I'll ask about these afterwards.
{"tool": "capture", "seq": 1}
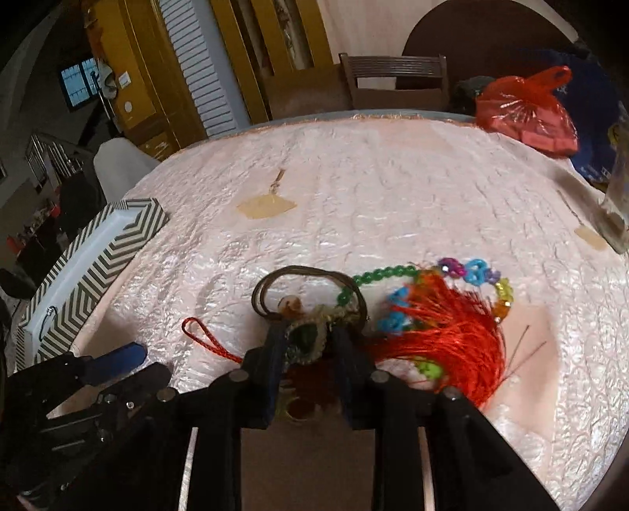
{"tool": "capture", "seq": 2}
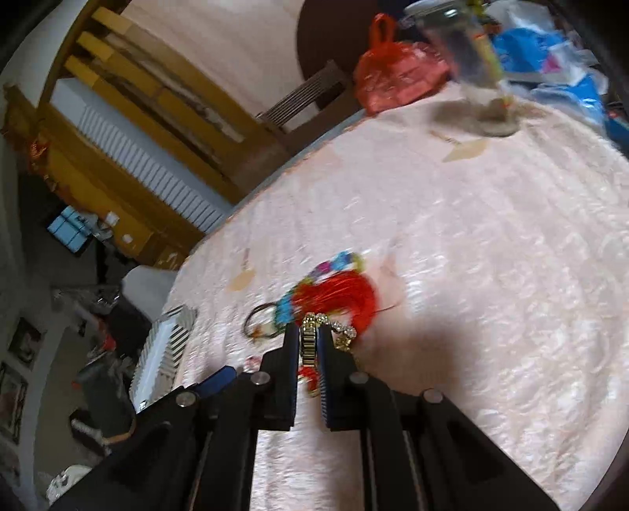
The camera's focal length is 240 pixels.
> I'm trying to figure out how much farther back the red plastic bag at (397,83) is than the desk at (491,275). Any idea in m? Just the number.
0.199
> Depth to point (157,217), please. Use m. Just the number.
1.210
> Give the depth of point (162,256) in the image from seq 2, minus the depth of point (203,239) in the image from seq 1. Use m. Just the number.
1.132
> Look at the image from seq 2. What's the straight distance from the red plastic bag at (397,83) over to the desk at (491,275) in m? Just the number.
0.413
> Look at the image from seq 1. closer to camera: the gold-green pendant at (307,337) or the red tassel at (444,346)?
red tassel
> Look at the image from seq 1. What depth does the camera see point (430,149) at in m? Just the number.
0.265
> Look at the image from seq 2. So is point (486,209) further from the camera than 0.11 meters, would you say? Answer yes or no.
yes
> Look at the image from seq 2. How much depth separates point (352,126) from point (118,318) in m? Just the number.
0.520
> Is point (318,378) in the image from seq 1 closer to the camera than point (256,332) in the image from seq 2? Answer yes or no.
yes
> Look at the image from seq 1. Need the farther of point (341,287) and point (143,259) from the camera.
point (143,259)
